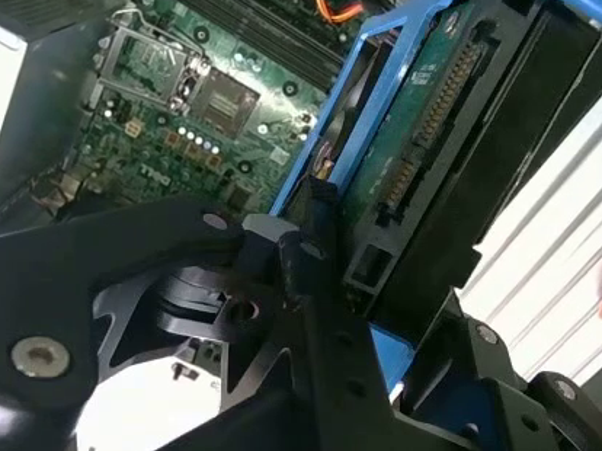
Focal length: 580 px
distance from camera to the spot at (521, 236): 51.4 centimeters
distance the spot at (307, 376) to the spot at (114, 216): 4.4 centimeters
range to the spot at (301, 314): 9.2 centimeters
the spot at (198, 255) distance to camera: 10.3 centimeters
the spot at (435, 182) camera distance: 11.3 centimeters
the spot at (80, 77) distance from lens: 42.5 centimeters
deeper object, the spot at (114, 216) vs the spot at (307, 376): the spot at (114, 216)
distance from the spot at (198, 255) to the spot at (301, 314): 2.3 centimeters
